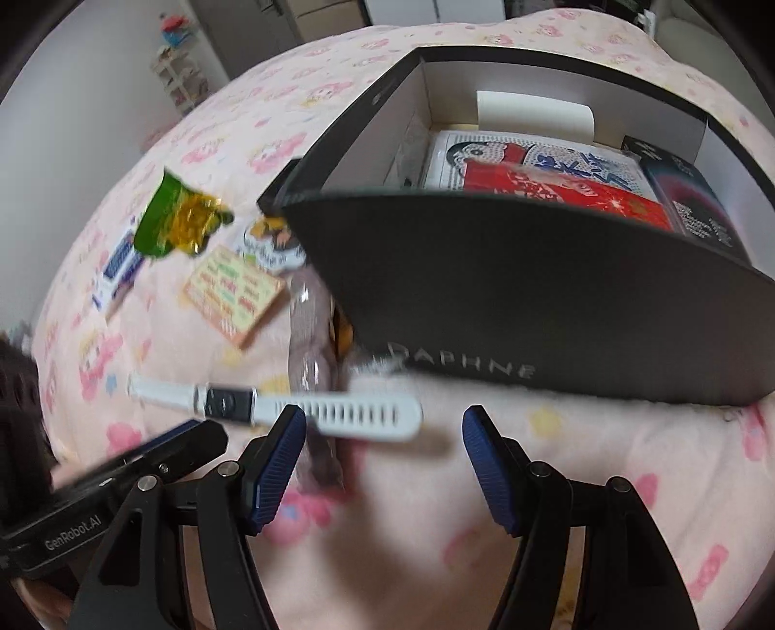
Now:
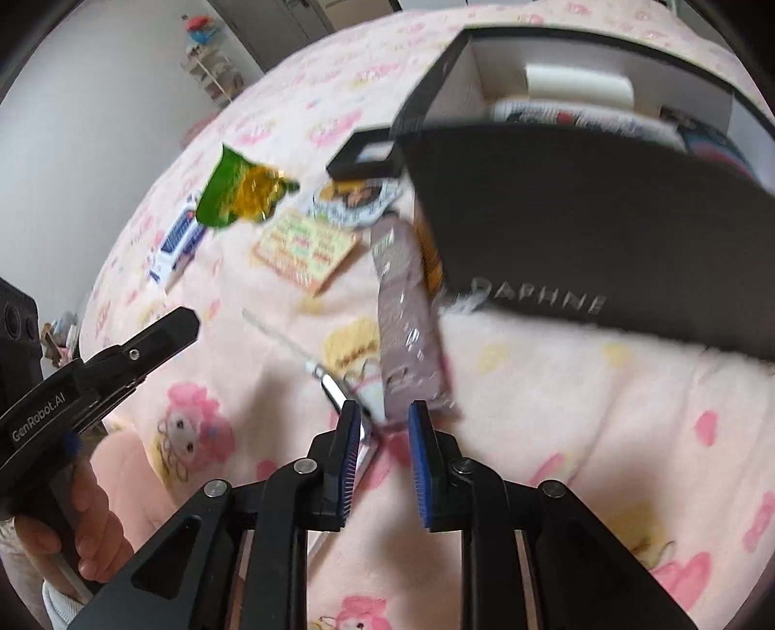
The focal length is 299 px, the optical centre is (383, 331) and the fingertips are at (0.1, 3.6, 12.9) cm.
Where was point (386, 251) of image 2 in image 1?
[298, 309]
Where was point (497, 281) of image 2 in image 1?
[413, 348]
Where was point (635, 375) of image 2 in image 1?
[566, 442]
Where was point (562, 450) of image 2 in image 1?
[478, 526]
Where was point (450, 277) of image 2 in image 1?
[362, 340]
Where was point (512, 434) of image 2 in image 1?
[424, 508]
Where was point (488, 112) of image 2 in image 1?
[429, 143]
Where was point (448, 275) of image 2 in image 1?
[359, 338]
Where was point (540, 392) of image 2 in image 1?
[457, 463]
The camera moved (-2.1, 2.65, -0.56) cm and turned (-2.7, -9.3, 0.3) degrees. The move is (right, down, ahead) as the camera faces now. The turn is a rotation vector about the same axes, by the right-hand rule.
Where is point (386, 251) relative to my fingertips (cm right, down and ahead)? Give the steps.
Match in image 1: (298, 309)
Lens distortion: small
Without the rotation = (298, 309) rotated by (2.7, 9.3, -0.3) degrees = (348, 296)
Disparity in y = 296 - 251 = 45 px
Pixels from centre = 296 - 331 = -35 px
Depth = (focal length * move down - pixels from centre * move ahead) / disparity = (299 * 2.65 - (-35) * (-0.56)) / 45 = (792.35 - 19.6) / 45 = 772.75 / 45 = 17.2 cm
Right of the camera = (x - centre x) * depth / focal length = (386 - 383) * 17.2 / 299 = 0.2 cm
Down from the camera = (y - centre y) * depth / focal length = (251 - 331) * 17.2 / 299 = -4.6 cm
Offset = (right, down, depth) - fingertips = (0.2, -4.6, 17.2) - (0.1, 3.6, 12.9) = (0.1, -8.2, 4.3) cm
Would closing now pinch that exact spot? no
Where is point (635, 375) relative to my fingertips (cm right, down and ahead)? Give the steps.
Match in image 1: (566, 442)
Lens distortion: too large to triangulate
Estimated depth ≈ 11.0 cm
Right of the camera ≈ 12.8 cm
Down from the camera ≈ 2.2 cm
Offset = (right, down, depth) - fingertips = (12.8, 2.2, 11.0) - (0.1, 3.6, 12.9) = (12.7, -1.4, -1.9) cm
Would closing now pinch that exact spot? no
